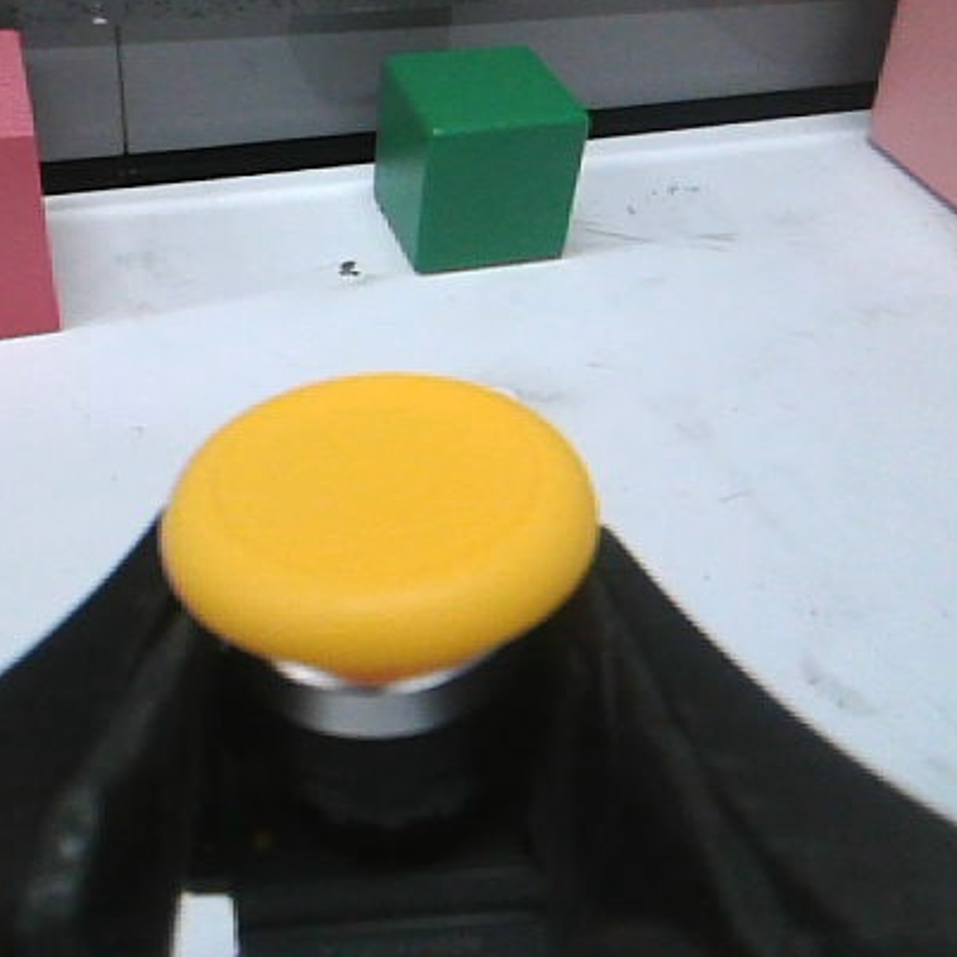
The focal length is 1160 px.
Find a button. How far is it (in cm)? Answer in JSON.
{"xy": [377, 527], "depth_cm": 9.6}
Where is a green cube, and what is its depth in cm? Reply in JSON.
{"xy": [482, 129], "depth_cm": 32.4}
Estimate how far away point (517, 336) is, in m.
0.330
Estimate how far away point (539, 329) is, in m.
0.334
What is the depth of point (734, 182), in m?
0.406
